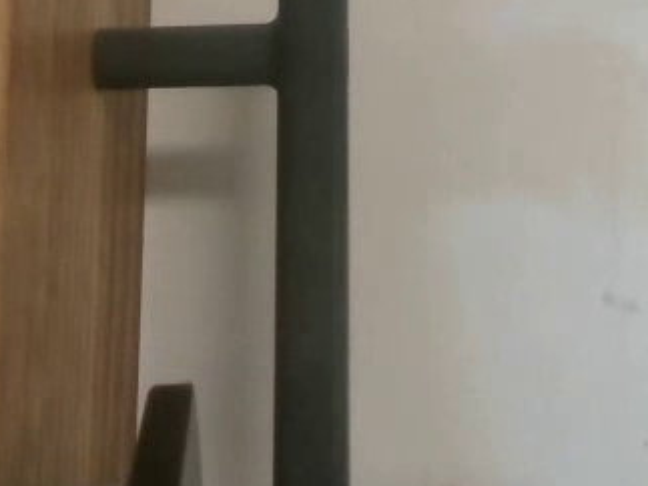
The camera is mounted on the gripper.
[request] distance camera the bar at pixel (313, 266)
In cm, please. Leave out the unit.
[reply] 23.6
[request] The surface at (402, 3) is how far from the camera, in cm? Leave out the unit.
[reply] 32.2
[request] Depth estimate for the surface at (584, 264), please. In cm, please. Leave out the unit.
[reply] 30.6
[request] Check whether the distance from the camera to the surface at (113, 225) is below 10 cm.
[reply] No
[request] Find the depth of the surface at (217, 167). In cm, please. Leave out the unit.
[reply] 31.7
